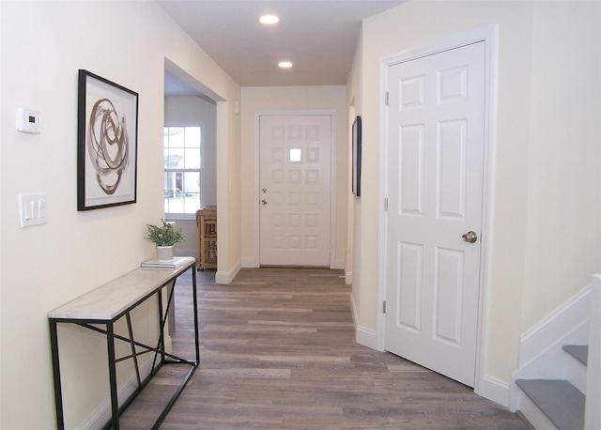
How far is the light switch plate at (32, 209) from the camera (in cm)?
169.5
